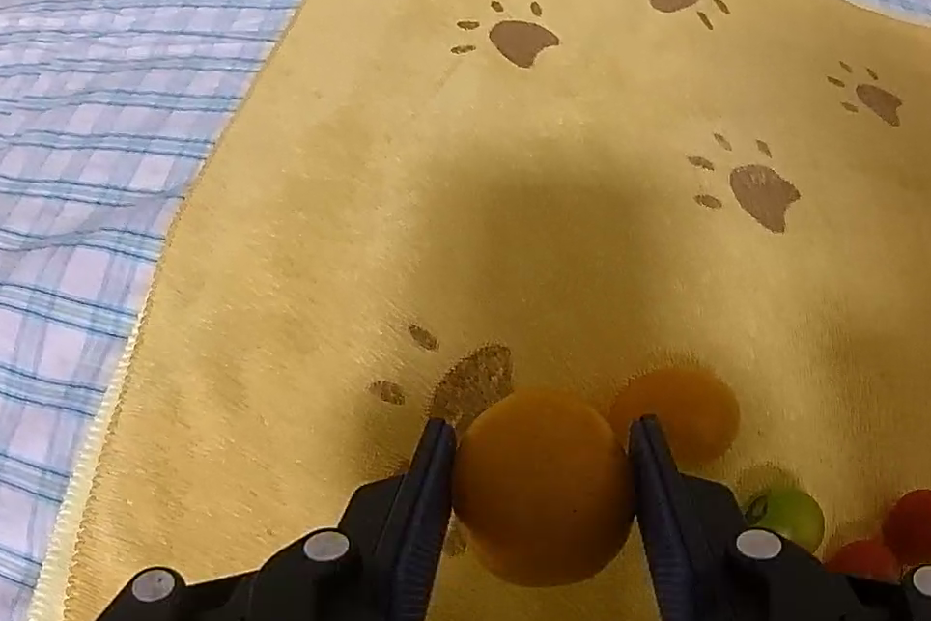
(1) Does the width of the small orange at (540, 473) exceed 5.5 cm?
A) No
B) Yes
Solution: A) No
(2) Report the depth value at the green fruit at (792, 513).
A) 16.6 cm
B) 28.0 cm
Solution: A) 16.6 cm
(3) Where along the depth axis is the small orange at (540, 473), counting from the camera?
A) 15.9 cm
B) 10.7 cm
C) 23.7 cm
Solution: B) 10.7 cm
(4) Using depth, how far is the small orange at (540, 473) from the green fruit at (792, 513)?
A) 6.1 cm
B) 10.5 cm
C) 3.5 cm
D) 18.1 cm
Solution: B) 10.5 cm
